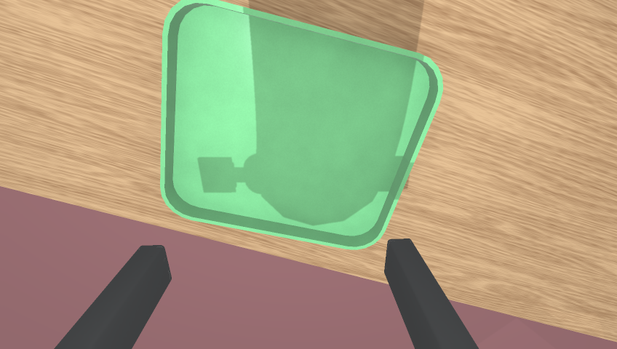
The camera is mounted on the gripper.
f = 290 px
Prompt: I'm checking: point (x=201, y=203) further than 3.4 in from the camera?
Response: Yes.

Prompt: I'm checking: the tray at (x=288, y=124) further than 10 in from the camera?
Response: No.

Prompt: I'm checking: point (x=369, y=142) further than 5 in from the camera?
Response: Yes.

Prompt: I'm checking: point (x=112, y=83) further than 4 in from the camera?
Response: Yes.

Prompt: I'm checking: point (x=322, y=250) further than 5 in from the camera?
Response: Yes.

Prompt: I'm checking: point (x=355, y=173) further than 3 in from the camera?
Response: Yes.

